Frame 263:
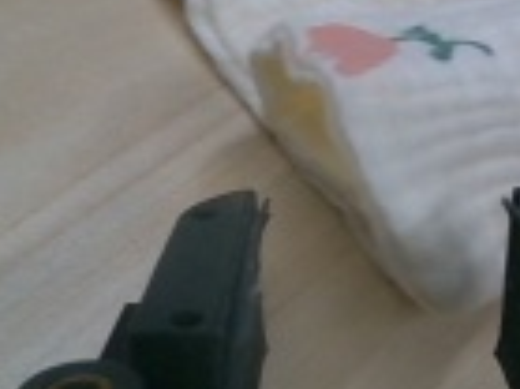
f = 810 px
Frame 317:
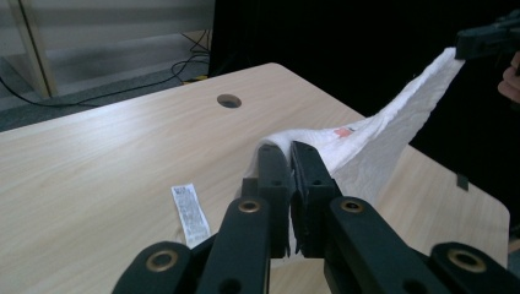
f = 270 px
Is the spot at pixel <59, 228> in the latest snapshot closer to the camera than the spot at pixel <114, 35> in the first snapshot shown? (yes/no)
No

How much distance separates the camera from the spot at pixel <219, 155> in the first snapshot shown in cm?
14.2 centimetres

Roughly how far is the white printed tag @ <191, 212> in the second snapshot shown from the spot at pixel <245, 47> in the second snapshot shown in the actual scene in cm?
106.8 centimetres

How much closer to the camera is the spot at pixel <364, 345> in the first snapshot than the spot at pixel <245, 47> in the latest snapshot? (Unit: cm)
111.4 centimetres

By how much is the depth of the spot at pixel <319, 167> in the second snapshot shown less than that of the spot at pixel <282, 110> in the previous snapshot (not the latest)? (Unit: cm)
3.1 centimetres

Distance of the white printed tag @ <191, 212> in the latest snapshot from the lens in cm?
33.0 centimetres

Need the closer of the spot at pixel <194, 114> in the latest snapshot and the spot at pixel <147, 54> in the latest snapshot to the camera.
The spot at pixel <194, 114> in the latest snapshot

